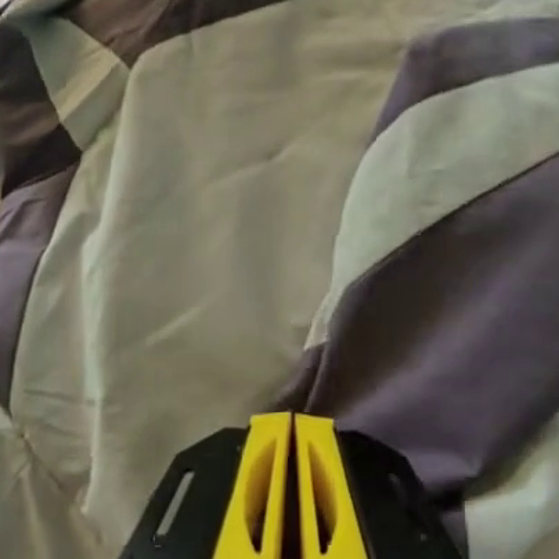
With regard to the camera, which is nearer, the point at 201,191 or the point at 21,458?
the point at 21,458

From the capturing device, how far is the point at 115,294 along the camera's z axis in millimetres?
189

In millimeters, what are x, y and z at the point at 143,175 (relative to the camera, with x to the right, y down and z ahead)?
(-79, -65, 229)

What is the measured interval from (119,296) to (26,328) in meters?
0.059

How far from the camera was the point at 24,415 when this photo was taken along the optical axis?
162mm

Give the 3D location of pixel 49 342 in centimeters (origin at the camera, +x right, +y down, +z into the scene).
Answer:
(-12.2, 2.5, 18.7)

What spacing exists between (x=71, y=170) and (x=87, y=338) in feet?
0.512

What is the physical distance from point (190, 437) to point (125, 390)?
3.7cm

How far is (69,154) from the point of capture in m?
0.284

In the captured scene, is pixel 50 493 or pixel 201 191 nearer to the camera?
pixel 50 493

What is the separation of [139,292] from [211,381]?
59 mm

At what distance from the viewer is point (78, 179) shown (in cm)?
26.8

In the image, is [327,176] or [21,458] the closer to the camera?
[21,458]

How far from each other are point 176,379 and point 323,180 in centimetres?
13.6

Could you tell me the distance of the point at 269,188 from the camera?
226mm

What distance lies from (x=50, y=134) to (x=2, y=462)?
0.249 metres

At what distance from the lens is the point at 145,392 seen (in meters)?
0.167

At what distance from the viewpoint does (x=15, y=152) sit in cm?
28.4

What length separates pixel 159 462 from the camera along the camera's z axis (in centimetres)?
15.3

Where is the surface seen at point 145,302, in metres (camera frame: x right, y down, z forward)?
(-0.065, 0.009, 0.189)

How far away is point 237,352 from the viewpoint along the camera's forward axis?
0.596ft
